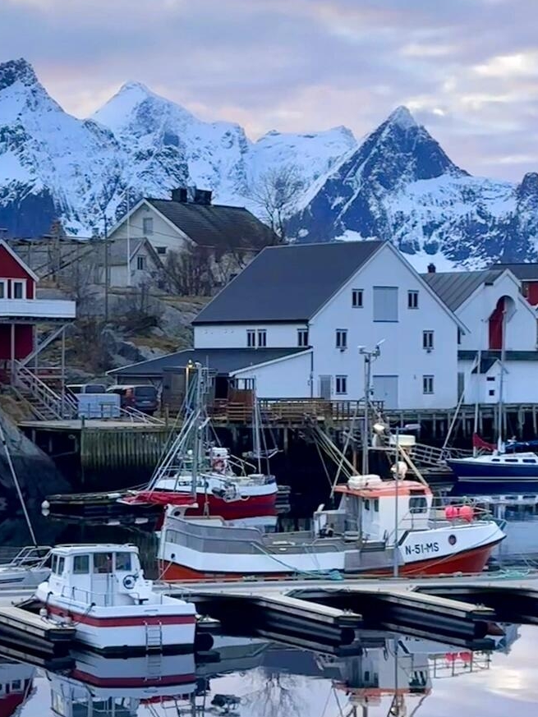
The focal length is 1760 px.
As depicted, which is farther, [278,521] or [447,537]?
[278,521]

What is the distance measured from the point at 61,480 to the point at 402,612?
30.1 metres

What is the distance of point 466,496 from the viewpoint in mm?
71659

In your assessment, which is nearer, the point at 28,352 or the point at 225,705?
the point at 225,705

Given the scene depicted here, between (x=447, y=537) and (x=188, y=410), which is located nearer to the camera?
(x=447, y=537)

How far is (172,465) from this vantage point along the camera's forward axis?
214ft

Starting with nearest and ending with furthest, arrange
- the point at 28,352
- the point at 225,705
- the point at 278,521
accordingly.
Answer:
the point at 225,705, the point at 278,521, the point at 28,352

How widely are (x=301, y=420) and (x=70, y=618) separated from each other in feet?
136

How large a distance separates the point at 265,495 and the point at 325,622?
20.0 m

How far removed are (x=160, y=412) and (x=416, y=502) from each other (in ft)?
102

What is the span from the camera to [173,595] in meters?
39.1

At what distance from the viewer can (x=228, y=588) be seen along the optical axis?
132 ft

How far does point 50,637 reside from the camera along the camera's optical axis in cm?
3432

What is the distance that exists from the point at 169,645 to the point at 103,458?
34.1 m

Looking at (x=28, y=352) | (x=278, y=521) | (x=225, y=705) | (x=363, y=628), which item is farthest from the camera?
(x=28, y=352)

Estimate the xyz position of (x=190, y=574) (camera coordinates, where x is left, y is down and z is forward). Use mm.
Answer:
(1898, 5251, 42735)

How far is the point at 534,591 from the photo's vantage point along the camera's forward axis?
1586 inches

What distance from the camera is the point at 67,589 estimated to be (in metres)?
35.8

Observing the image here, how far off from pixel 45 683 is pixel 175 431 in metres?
37.2

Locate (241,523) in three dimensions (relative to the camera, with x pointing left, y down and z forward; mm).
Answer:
(832, 5054, 53848)

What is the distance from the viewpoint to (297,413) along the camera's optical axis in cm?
7691

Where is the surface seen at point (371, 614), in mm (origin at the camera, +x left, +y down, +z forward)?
(-2330, 5823, 40027)

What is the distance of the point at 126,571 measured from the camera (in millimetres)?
35621
